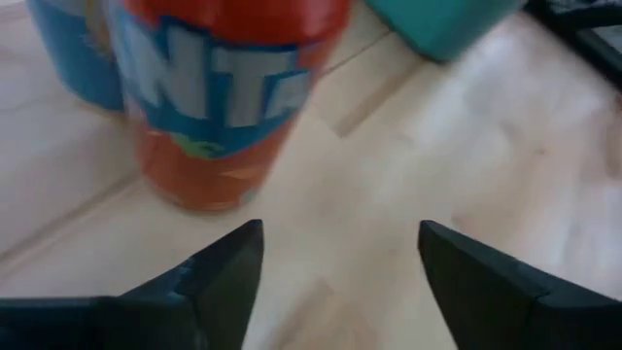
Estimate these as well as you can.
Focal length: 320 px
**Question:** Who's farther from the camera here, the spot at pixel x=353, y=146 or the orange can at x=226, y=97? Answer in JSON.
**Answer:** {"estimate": "spot at pixel x=353, y=146"}

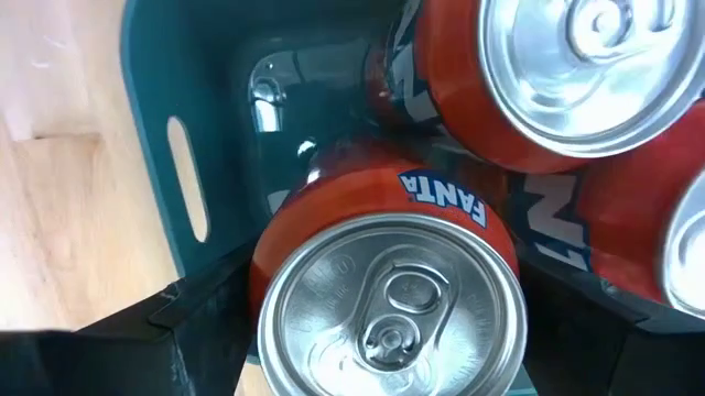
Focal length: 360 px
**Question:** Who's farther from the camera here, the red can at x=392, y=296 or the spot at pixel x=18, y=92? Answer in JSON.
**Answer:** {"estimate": "spot at pixel x=18, y=92"}

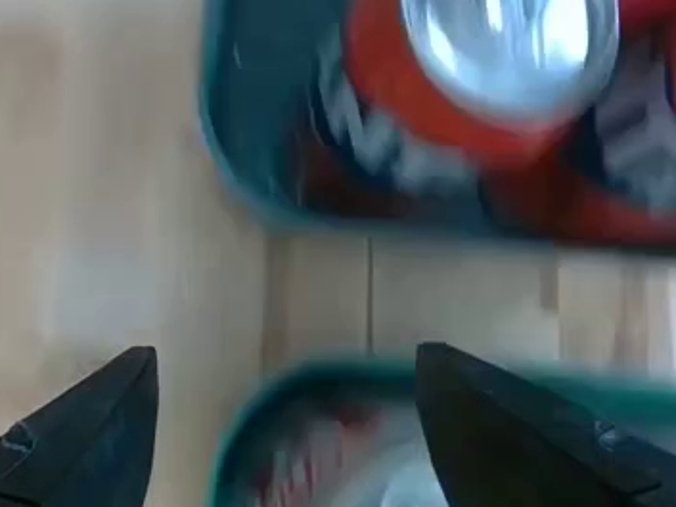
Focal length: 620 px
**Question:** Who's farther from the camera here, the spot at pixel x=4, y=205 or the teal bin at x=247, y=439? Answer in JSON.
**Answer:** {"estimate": "spot at pixel x=4, y=205"}

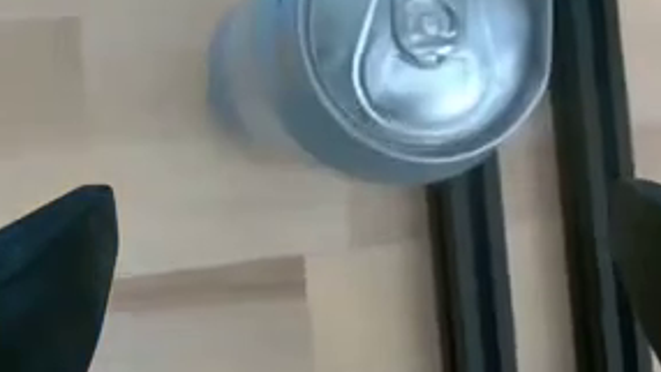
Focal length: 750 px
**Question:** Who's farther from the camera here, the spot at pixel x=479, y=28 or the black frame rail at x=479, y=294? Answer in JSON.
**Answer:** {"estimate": "black frame rail at x=479, y=294"}

